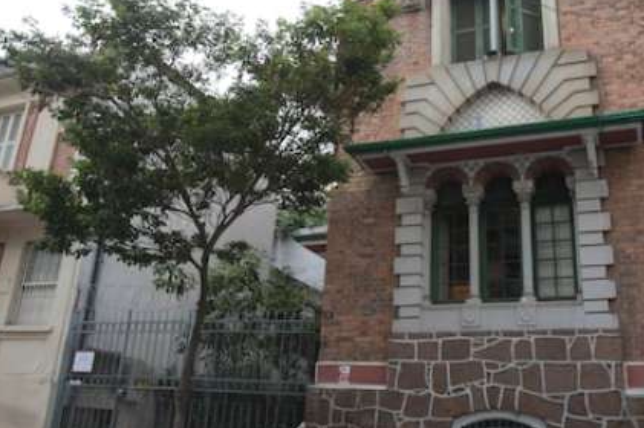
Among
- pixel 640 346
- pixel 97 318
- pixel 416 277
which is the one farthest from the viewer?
pixel 97 318

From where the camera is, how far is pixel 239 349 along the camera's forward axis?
1113cm

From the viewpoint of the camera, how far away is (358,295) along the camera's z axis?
10.2m

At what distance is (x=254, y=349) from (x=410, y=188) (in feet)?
12.2

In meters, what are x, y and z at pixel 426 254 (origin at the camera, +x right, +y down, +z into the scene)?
(1.61, 0.62, 10.03)

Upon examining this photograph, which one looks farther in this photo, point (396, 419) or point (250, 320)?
point (250, 320)

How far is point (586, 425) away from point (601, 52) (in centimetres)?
556

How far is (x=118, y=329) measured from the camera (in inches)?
502

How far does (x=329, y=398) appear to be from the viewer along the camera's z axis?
9.91m

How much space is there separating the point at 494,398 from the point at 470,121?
4.30 m

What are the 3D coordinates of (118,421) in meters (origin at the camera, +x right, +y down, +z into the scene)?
(-3.55, 3.62, 11.89)

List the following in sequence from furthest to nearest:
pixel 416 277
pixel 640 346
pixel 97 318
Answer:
pixel 97 318
pixel 416 277
pixel 640 346

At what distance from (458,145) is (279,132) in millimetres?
2705

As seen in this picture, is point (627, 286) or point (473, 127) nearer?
point (627, 286)

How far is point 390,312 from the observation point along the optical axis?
9931 millimetres

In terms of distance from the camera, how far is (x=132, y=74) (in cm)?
901

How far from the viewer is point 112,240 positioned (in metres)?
9.17

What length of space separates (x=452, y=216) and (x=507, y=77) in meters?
2.44

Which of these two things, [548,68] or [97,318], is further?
[97,318]

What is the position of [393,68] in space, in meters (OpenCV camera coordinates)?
(1.29, -2.60, 11.44)

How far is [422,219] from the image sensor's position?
33.1 ft

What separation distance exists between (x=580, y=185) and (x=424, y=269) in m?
2.60

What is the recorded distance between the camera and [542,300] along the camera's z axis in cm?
913
